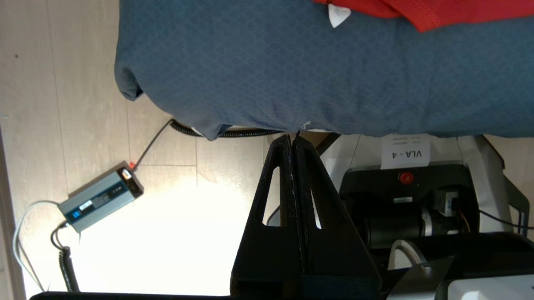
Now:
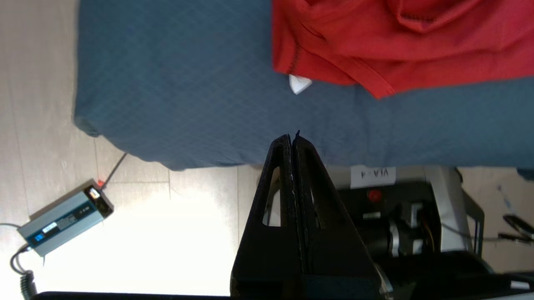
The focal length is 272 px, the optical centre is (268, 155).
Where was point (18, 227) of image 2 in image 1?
[58, 204]
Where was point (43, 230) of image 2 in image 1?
[80, 207]
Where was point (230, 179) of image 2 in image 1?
[256, 163]
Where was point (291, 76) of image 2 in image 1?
[330, 6]
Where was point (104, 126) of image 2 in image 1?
[142, 72]
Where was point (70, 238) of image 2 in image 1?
[103, 216]
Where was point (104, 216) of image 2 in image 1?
[135, 196]
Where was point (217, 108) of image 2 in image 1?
[254, 48]
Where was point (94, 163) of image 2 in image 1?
[126, 146]
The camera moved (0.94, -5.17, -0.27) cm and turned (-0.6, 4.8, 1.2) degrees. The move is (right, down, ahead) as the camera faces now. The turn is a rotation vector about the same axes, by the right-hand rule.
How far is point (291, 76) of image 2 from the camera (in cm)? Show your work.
In image 1: (330, 6)
Lens distortion: small
Corrected for the turn = (330, 6) rotated by (0.6, -4.8, -1.2) degrees = (304, 4)
Parallax in y = 4 − 76 = -72 px
Pixels from centre = 4 − 155 = -151 px
Depth = (focal length × move down − pixels from centre × move ahead) / parallax = (272 × (-5.17) − (-151) × (-0.27)) / (-72) = (-1406.24 − 40.77) / (-72) = -1447.01 / (-72) = 20.1 cm
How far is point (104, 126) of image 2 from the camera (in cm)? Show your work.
In image 1: (142, 72)
Lens distortion: small
Corrected for the turn = (142, 72) rotated by (0.6, -4.8, -1.2) degrees = (111, 68)
Parallax in y = 68 − 126 = -58 px
Pixels from centre = 68 − 155 = -87 px
Depth = (focal length × move down − pixels from centre × move ahead) / parallax = (272 × (-5.17) − (-87) × (-0.27)) / (-58) = (-1406.24 − 23.49) / (-58) = -1429.73 / (-58) = 24.7 cm
